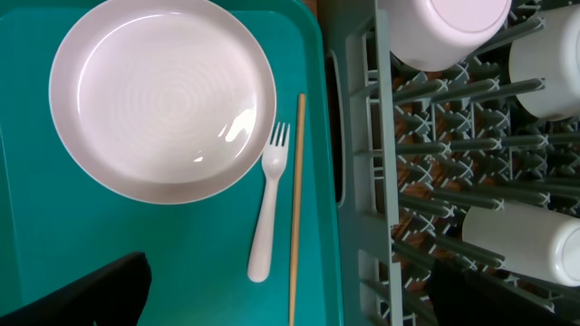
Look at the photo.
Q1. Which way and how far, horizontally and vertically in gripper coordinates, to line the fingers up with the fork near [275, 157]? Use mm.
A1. Left 15 mm; down 50 mm.

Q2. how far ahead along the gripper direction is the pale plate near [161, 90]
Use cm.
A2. 20.1 cm.

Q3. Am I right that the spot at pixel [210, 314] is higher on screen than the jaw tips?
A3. No.

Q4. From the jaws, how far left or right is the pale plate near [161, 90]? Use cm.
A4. Left 11.8 cm.

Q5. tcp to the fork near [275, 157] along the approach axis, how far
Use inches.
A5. 7.7 in.

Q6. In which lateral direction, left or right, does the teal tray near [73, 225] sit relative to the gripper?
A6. Left.

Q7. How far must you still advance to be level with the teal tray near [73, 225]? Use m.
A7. 0.138 m.

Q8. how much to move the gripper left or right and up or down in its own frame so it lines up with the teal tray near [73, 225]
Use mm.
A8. Left 193 mm; down 92 mm.

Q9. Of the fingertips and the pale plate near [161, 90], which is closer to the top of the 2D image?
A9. The pale plate near [161, 90].

